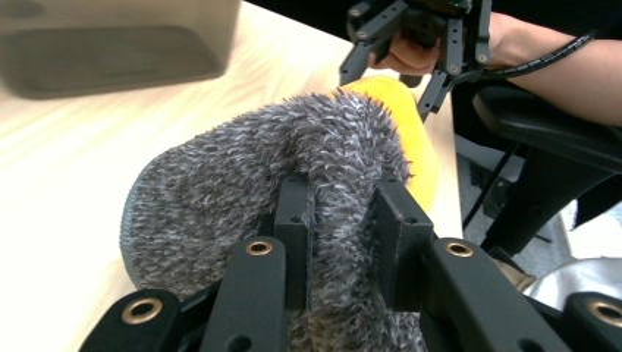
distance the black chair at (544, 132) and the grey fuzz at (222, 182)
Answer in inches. 15.1 in.
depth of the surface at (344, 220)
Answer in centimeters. 9.0 cm.
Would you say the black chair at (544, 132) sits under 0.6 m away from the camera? Yes.
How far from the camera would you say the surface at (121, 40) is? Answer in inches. 10.3 in.
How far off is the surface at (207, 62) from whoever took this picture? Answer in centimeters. 32.9 cm.
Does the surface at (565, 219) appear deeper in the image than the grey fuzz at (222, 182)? Yes.
